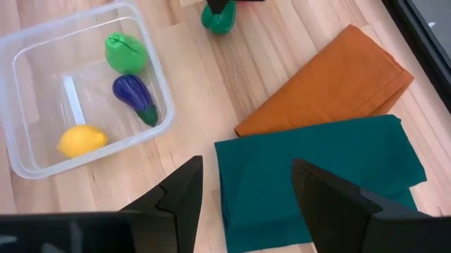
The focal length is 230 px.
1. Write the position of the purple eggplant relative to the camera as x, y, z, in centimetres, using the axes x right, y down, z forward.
(-11.2, -4.6, 27.7)
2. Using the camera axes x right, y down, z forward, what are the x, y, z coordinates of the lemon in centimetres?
(-15.7, 1.2, 25.6)
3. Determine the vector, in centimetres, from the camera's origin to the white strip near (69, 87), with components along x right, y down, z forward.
(-21.1, -5.7, 31.2)
